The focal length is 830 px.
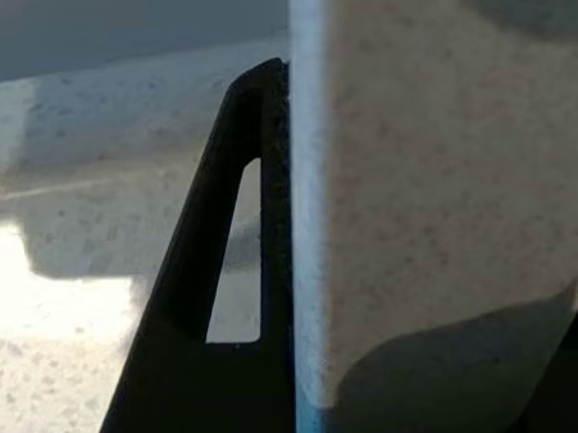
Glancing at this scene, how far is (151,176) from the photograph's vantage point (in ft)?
0.504

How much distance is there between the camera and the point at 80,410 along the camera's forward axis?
19.6cm

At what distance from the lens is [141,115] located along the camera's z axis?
164 millimetres

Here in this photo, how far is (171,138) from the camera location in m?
0.156

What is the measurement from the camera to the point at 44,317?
0.574ft

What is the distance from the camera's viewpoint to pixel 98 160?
15.5 centimetres

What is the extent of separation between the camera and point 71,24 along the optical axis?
246 millimetres

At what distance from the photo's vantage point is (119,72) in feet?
0.586

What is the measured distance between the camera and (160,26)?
23.9 cm
